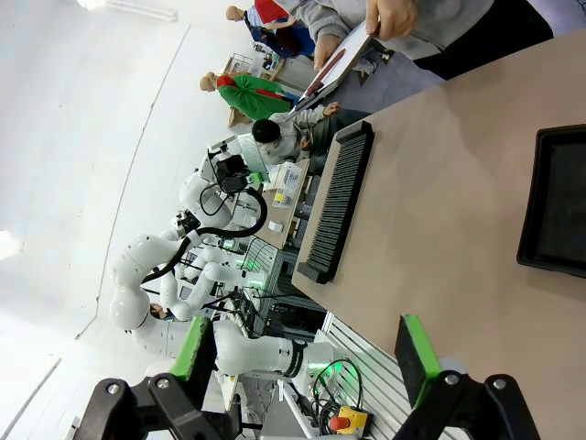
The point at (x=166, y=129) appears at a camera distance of 193 inches.
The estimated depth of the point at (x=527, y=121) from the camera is 16 inches.
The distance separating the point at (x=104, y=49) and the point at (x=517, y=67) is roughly 233 inches.
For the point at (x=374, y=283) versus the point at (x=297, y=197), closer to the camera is the point at (x=374, y=283).
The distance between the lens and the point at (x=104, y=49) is 170 inches.
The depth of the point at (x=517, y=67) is 17 inches.
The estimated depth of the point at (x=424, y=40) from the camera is 26 inches.
